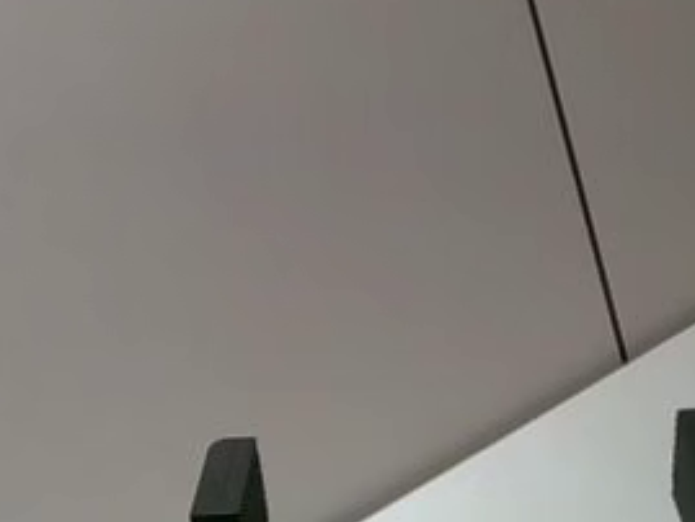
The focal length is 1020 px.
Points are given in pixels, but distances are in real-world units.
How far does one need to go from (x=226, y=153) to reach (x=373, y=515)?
21.3cm

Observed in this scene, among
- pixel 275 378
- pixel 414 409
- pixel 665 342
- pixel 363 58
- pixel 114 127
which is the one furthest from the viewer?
pixel 665 342

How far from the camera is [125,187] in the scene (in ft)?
1.582

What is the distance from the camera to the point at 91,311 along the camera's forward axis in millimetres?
493

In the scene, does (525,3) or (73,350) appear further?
(525,3)

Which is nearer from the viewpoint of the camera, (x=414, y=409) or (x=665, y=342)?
(x=414, y=409)

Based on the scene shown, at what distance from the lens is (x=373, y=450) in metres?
0.573

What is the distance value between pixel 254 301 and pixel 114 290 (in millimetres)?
69

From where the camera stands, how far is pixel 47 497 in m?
0.511

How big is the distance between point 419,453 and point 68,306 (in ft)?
0.699

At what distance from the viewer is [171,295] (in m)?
0.506

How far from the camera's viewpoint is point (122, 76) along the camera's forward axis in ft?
1.530

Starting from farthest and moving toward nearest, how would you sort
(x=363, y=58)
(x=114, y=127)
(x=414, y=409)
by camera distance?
(x=414, y=409) → (x=363, y=58) → (x=114, y=127)

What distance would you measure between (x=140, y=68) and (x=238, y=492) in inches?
12.78

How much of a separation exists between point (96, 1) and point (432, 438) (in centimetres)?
29.8

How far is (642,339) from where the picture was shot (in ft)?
2.053

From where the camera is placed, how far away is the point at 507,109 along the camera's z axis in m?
0.546

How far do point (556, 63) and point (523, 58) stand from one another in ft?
0.074

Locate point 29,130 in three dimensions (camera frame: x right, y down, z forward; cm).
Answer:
(-14.1, -5.9, 45.9)

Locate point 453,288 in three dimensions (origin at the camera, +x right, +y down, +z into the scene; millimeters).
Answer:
(59, 14, 564)

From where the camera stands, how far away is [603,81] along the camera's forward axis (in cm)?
56.4

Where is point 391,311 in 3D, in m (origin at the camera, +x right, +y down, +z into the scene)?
(0.024, 0.026, 0.554)

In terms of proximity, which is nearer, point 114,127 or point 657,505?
point 114,127
